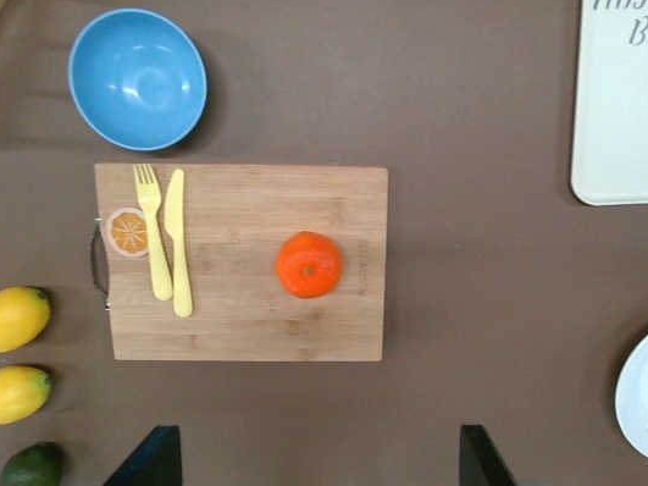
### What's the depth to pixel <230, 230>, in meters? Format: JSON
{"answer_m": 0.555}

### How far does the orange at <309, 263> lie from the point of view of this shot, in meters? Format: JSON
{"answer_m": 0.502}

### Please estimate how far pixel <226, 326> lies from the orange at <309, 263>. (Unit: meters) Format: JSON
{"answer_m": 0.152}

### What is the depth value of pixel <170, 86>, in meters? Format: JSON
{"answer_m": 0.524}

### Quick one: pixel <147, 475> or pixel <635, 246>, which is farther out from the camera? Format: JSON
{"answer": "pixel <635, 246>"}

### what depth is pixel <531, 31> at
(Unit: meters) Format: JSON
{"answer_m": 0.519}

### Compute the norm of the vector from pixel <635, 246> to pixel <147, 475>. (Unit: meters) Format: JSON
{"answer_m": 0.619}

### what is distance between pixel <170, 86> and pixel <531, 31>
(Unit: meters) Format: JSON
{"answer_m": 0.403}

